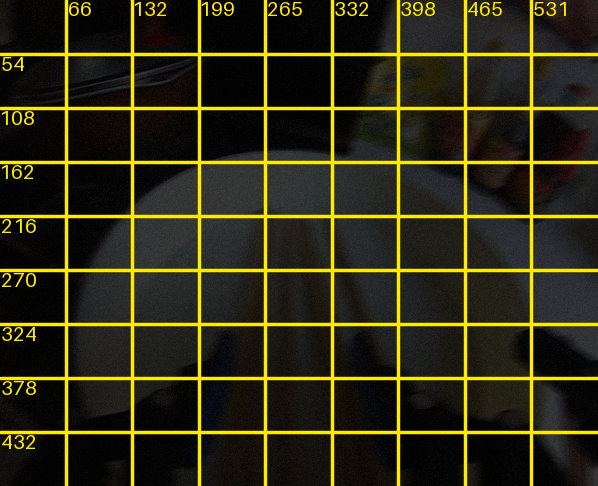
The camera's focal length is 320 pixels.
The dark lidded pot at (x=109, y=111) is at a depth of 18 centimeters.
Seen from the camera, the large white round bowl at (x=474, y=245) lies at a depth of 23 centimeters.
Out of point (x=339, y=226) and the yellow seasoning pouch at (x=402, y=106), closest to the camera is point (x=339, y=226).
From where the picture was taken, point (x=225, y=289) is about 22 centimeters away.
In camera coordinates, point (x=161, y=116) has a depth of 21 centimeters.
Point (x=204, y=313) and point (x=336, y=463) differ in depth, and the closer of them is point (x=336, y=463).
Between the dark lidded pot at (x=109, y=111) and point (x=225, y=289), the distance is 16 centimeters.
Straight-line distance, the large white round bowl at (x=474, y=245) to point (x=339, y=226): 12 centimeters.
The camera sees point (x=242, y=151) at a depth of 41 centimeters.
